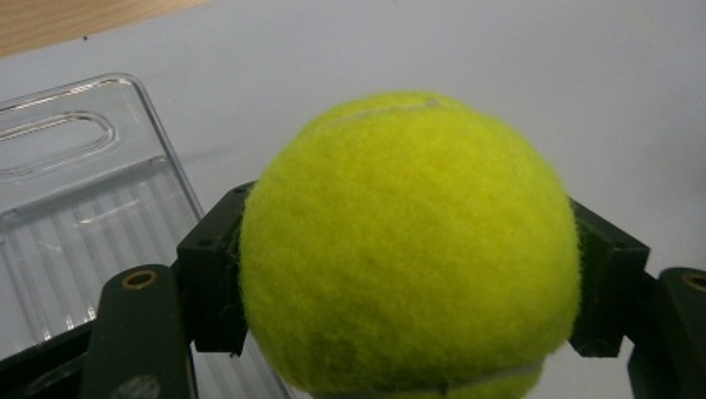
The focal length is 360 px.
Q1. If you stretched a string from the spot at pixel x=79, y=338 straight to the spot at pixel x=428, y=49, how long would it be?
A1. 29.7cm

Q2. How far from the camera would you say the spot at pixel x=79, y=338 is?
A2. 6.3cm

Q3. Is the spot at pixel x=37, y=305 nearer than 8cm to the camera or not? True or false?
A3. false

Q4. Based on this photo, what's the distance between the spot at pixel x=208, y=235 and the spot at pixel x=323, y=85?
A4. 20.8cm

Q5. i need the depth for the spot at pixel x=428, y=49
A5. 29.5cm

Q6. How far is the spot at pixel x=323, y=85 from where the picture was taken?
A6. 26.3cm

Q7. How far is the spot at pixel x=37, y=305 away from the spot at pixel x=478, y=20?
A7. 37.2cm

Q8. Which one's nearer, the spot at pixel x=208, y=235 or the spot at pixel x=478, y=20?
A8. the spot at pixel x=208, y=235

